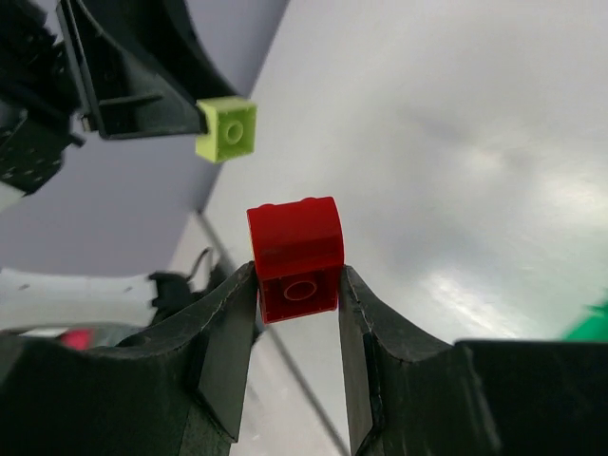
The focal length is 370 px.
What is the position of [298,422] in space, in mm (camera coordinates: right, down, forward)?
(-17, 255, 483)

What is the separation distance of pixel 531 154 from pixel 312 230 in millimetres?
271

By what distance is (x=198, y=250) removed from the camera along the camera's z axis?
0.785 meters

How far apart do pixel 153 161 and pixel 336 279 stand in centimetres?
71.5

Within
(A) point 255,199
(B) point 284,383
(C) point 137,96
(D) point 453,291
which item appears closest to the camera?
(C) point 137,96

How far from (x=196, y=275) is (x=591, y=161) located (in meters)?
0.695

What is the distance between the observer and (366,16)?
0.503 m

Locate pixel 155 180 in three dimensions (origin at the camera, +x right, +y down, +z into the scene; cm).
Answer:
(-32.7, -9.7, 77.8)

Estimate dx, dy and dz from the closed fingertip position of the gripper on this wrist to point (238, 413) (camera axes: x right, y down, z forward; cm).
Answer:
(-1.7, 3.8, -3.8)

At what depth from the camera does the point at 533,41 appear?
0.328 meters

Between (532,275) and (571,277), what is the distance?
0.089 ft

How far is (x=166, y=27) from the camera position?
24.2 cm

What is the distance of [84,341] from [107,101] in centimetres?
133.7

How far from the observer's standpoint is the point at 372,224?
0.440 meters

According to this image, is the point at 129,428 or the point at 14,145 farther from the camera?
the point at 14,145

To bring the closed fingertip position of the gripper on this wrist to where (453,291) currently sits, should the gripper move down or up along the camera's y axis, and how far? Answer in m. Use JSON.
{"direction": "down", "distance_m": 0.043}

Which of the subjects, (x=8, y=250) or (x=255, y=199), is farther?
(x=8, y=250)

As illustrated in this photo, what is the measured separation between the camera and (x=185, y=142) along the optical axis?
2.514ft

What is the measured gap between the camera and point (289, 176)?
23.11 inches

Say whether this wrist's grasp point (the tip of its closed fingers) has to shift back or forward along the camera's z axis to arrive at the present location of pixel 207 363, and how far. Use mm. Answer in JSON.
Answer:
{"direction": "back", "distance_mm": 71}

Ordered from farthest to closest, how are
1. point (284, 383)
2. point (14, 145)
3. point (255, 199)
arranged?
1. point (255, 199)
2. point (284, 383)
3. point (14, 145)

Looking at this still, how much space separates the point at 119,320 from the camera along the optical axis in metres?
0.517

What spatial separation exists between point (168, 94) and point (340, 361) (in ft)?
1.168

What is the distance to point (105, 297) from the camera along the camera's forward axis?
1.656 feet

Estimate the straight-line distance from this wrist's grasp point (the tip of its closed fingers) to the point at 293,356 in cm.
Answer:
40.1

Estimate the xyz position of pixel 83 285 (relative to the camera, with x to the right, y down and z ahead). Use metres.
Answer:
(-0.307, 0.080, 0.497)

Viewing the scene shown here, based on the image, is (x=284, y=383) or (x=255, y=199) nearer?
(x=284, y=383)
